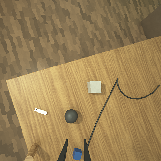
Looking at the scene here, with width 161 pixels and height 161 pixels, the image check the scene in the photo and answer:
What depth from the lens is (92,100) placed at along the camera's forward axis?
1.616 ft

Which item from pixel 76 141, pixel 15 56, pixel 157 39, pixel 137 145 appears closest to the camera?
pixel 76 141

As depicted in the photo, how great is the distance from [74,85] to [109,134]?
290 millimetres

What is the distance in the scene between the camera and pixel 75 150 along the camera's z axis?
431 mm

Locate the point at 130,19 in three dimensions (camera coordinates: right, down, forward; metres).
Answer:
(0.802, -0.977, 1.595)

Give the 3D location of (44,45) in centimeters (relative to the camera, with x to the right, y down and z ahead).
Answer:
(-44.5, -43.3, 128.6)

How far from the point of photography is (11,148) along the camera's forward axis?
1.109 metres

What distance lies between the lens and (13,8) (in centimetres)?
125.8

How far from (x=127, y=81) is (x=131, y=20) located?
152.4 cm

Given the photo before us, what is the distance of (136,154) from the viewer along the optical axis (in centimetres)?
50.9

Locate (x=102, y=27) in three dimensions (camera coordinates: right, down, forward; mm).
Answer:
(327, -773, 1477)

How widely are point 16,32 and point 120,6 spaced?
156.5cm

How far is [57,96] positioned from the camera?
0.463m

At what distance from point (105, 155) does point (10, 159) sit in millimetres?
1148

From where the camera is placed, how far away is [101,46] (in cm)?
144.0

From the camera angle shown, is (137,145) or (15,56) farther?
(15,56)

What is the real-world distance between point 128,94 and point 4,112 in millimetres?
1258

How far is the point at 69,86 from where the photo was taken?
478 mm

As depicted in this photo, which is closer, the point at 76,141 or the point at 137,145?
the point at 76,141

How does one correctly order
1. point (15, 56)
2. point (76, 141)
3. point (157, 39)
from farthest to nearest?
1. point (15, 56)
2. point (157, 39)
3. point (76, 141)

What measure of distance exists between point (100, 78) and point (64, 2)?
4.666 ft

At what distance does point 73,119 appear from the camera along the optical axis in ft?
1.356
